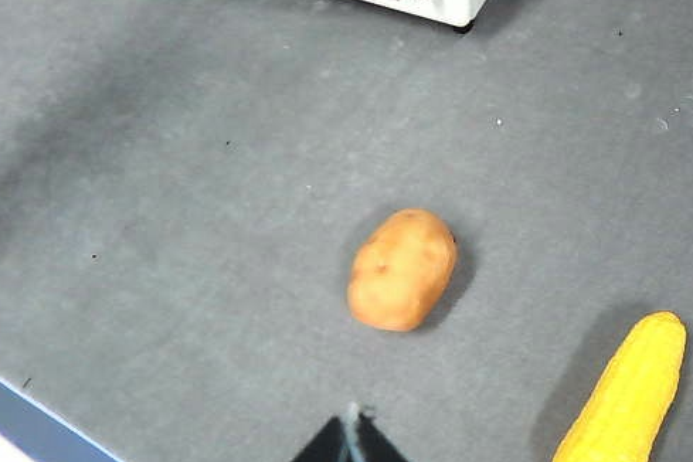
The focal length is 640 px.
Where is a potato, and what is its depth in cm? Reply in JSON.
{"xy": [401, 267], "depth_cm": 40.8}
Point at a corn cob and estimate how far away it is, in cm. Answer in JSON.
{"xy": [622, 410], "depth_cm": 36.2}
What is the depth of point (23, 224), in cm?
54.0
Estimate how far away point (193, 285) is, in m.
0.490
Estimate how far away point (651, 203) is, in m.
0.462
